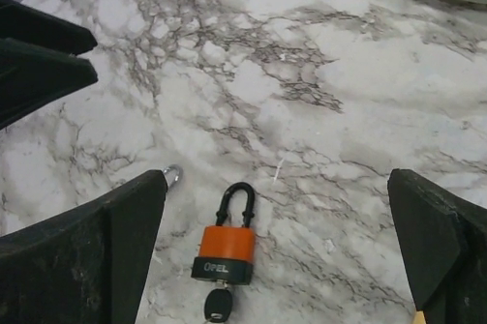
<question>Estimate depth: the key located at (218, 306). Report lengths in centimeters.</question>
<answer>28</answer>
<question>In the photo, does the key located at (218, 306) appear to the left of the hand? Reply YES or NO.</question>
<answer>YES.</answer>
<question>How much approach distance remains between the fingertips and the orange padlock in centimeters?</question>
<answer>3</answer>
